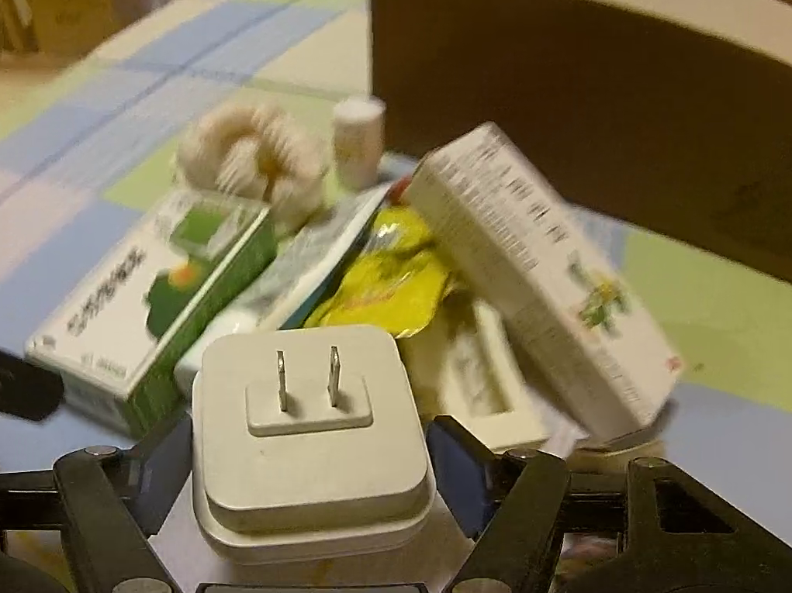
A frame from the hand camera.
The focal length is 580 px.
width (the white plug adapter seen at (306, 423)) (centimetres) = 4.7
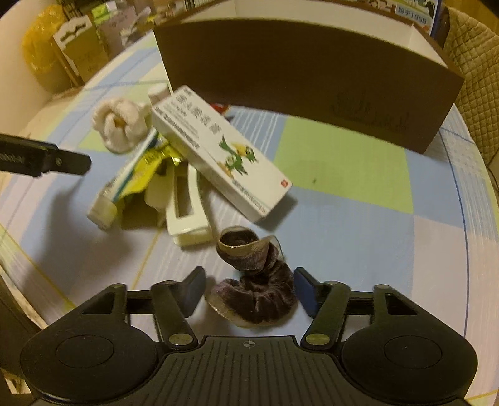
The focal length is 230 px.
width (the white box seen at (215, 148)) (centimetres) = 4.4
